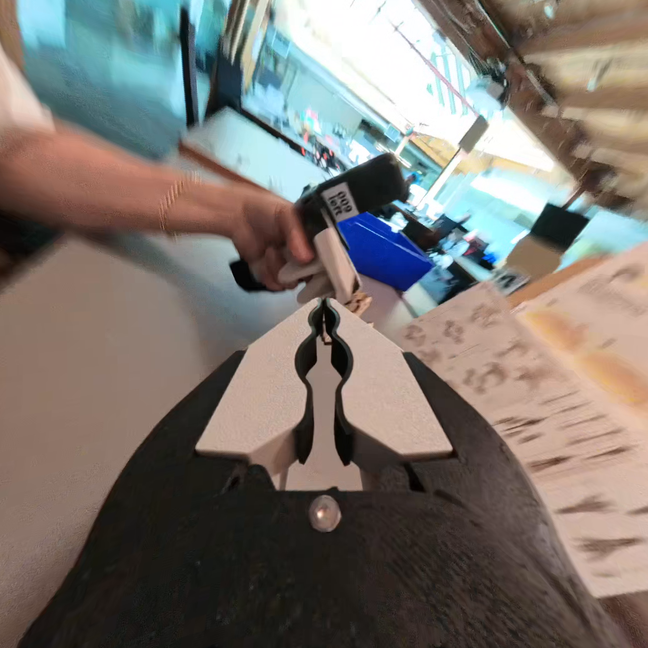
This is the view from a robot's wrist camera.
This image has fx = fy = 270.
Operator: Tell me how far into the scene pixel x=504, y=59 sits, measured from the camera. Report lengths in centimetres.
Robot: Estimated at 423.5 centimetres.
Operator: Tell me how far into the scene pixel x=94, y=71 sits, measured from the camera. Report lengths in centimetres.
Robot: Estimated at 315.9 centimetres.
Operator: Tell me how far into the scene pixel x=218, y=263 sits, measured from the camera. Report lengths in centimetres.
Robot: Estimated at 37.3 centimetres.
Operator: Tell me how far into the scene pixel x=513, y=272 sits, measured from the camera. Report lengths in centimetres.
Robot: Estimated at 182.5 centimetres.
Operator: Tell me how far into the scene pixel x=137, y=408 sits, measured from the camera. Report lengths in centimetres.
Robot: Estimated at 18.9 centimetres.
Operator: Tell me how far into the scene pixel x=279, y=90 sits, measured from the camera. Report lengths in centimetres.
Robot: Estimated at 486.6 centimetres.
